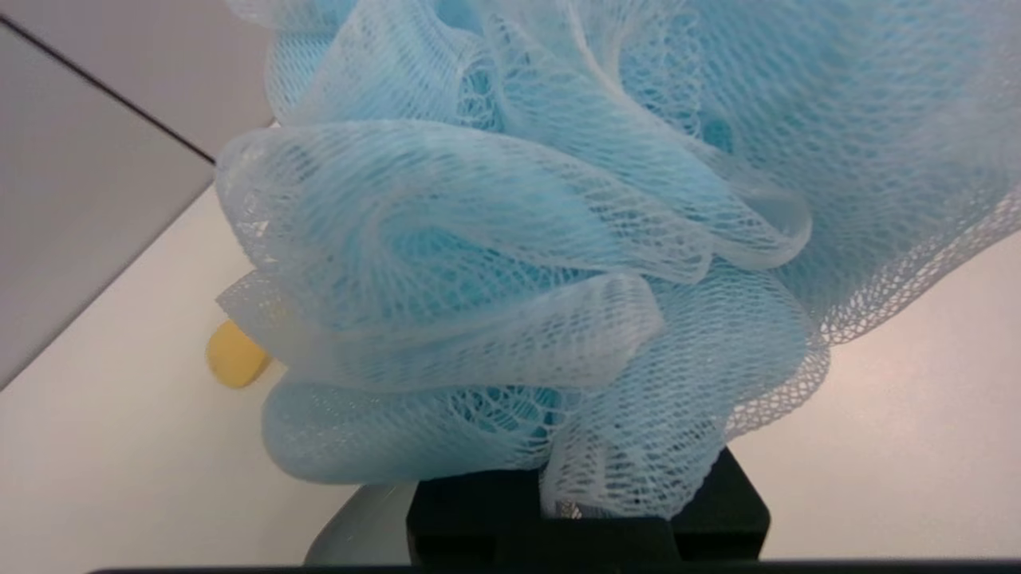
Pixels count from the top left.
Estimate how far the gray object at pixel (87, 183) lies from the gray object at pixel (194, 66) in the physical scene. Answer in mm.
91 mm.
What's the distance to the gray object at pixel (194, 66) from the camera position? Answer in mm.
291 mm.
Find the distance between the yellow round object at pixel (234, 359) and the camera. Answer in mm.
330 mm.
